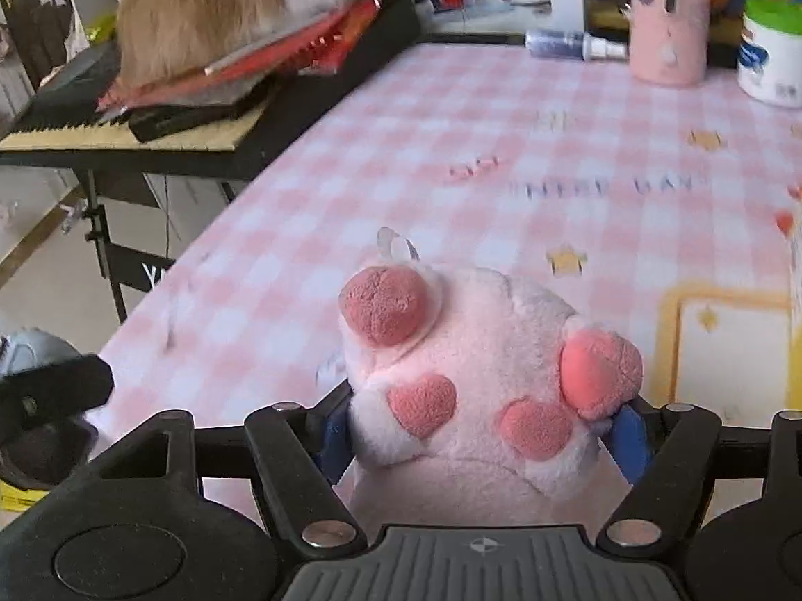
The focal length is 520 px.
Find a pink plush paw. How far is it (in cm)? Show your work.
Pixel: (423, 404)
Edges: (395, 417), (456, 395)
Size in pixels = √((456 - 395)² + (417 - 395)²) = 65 px
Real size ≈ 1.3 cm
Depth = focal length × real size / size in pixels = 520 × 1.3 / 65 = 10.4 cm
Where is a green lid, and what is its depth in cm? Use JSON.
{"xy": [782, 15], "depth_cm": 41.3}
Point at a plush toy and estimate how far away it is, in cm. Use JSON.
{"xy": [485, 401], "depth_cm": 10.5}
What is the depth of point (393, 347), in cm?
10.8
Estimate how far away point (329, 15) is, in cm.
57.6
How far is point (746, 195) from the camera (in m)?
0.364
